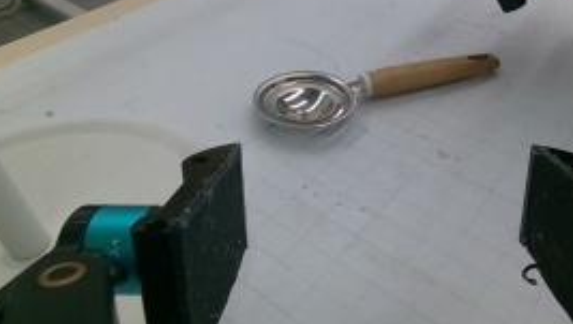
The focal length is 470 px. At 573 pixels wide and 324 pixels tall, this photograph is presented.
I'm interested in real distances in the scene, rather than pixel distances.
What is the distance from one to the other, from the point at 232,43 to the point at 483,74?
21.9 centimetres

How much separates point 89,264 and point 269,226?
19.9 cm

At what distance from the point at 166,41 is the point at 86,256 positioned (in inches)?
15.13

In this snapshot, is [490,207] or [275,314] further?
[490,207]

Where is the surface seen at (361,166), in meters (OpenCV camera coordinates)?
(0.049, 0.003, 0.298)

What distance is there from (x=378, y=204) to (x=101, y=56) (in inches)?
10.95

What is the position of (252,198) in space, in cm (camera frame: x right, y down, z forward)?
(-2.0, 2.2, 28.3)

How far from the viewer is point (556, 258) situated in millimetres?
86

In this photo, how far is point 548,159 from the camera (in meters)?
0.089

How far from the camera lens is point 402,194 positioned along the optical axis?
279 mm

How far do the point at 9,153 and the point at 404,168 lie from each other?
0.812ft

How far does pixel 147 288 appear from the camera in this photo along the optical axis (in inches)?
2.90

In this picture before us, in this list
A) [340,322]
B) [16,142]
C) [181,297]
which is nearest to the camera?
[181,297]

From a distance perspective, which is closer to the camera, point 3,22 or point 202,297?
point 202,297

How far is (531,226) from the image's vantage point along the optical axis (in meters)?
0.098

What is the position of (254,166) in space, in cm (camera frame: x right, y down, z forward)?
(-2.0, 0.3, 30.4)

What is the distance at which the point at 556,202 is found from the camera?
0.086 metres

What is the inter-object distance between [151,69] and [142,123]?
8.6cm

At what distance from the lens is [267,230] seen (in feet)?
0.869

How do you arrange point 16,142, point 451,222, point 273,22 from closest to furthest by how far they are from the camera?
1. point 451,222
2. point 16,142
3. point 273,22

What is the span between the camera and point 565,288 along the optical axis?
8.3cm

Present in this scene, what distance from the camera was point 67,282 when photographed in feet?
0.216

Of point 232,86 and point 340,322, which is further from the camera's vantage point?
point 232,86
